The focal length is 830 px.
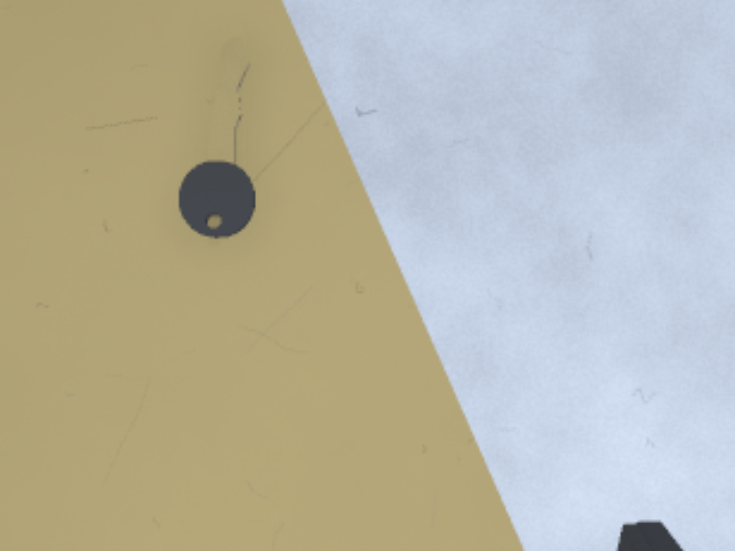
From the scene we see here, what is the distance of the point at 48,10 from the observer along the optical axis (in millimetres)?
221

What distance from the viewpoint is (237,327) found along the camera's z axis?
21.0 centimetres

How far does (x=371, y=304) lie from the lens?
0.213 meters

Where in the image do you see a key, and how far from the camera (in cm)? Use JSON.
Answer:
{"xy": [220, 170], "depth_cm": 21.3}

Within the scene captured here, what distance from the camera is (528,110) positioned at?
0.224 meters

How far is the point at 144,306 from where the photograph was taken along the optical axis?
0.210 meters

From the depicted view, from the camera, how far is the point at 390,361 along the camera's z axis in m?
0.211
